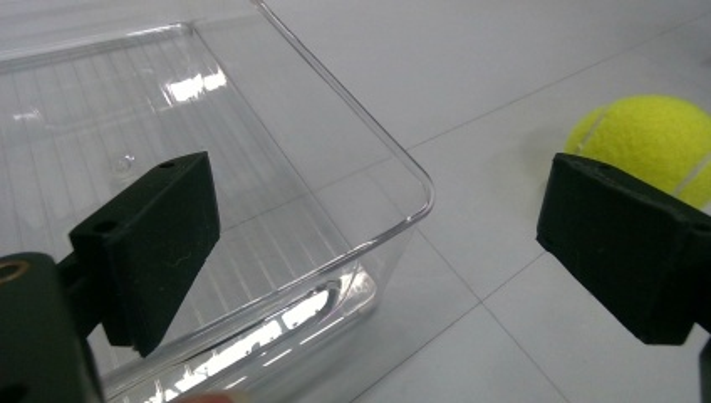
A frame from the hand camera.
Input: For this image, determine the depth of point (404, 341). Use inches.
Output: 6.0 inches.
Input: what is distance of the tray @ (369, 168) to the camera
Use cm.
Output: 20.4 centimetres.
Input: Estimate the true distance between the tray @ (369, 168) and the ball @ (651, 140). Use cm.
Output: 13.1 centimetres.
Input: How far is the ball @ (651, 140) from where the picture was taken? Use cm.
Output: 16.0 centimetres.
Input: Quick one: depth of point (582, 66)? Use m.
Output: 0.306 metres.
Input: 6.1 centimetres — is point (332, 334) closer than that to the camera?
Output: No.
